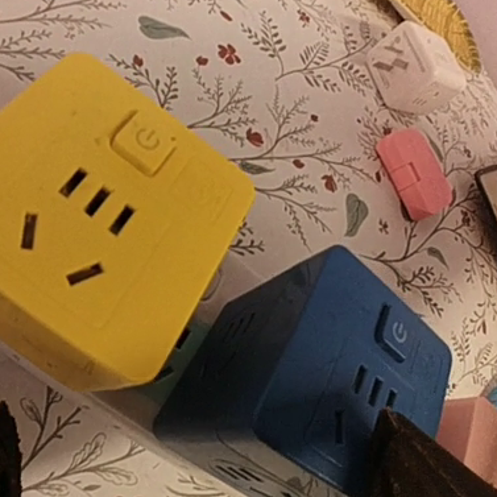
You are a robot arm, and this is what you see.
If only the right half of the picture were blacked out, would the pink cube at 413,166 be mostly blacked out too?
yes
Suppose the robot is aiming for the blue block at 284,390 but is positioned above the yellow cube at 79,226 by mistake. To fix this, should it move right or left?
right
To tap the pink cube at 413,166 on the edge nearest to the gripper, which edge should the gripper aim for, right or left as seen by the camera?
left
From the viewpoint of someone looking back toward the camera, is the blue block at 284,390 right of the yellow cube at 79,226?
no
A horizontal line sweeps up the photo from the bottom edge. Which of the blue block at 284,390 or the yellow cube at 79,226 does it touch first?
the blue block
